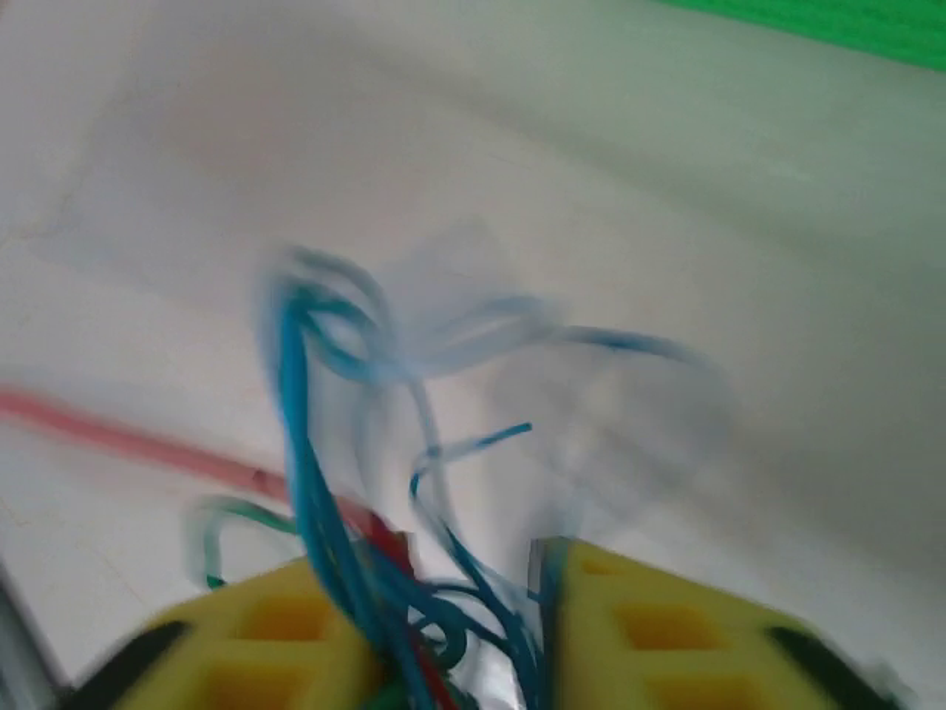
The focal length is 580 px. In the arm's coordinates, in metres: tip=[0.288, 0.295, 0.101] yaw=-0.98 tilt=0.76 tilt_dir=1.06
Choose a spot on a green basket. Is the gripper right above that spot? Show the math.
Green basket: at (905, 30)
Where the gripper would land: (595, 522)
Gap right in the image: about 0.087 m
Gap up in the image: about 0.124 m
Image right, in the arm's axes = (cos(yaw), sin(yaw)) = (cos(-0.98), sin(-0.98)) = (0.557, -0.830)
Image up, in the arm's axes = (-sin(yaw), cos(yaw)) = (0.830, 0.557)
Move = gap right * image right + gap up * image up = 0.087 * (0.557, -0.830) + 0.124 * (0.830, 0.557) = (0.151, -0.003) m
New position = tip + move = (0.288, 0.295) + (0.151, -0.003) = (0.439, 0.292) m
Length of the move = sqrt(0.151^2 + (-0.003)^2) = 0.151 m
Lined up (within 0.02 m)? 0.151 >= 0.02, so no
